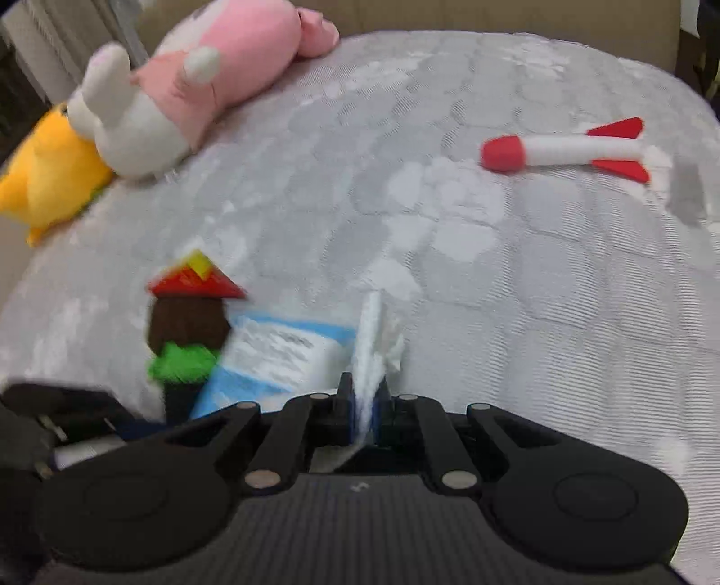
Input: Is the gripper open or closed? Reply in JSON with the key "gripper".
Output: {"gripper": "closed"}
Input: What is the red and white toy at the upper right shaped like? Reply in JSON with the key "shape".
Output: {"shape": "rocket"}
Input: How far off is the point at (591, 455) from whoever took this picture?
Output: 0.056 m
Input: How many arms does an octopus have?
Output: An octopus has eight arms.
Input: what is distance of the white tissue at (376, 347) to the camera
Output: 0.133 m
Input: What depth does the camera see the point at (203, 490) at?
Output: 0.049 m
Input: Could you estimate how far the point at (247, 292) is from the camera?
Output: 0.264 m
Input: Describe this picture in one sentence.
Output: A black gripper pinches a white tissue by a blue and white packet on a pale quilted bed, with soft toys and a red and white toy lying further back.
